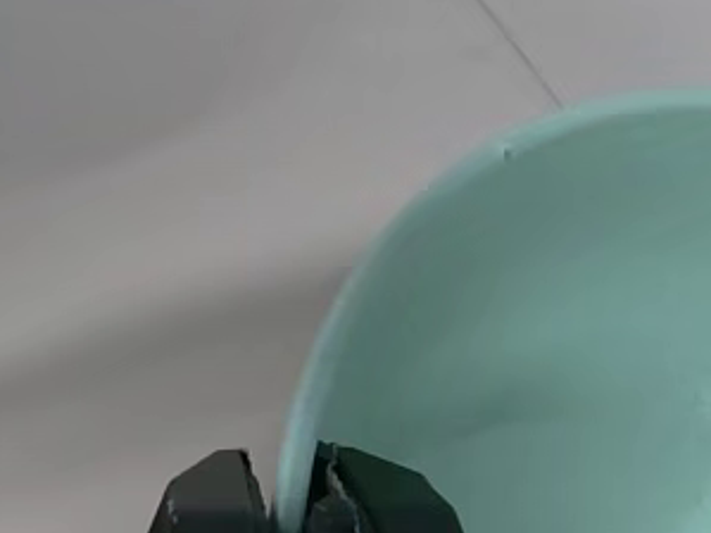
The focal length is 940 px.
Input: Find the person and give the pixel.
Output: Person not visible
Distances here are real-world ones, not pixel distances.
Input: Measure point <507, 46> to point <3, 205>, straight line. Round it. Write numbers in words.
Output: Thirteen centimetres
Input: camera to point <681, 362> distance pls
Round it. Write numbers in words.
Output: Fourteen centimetres
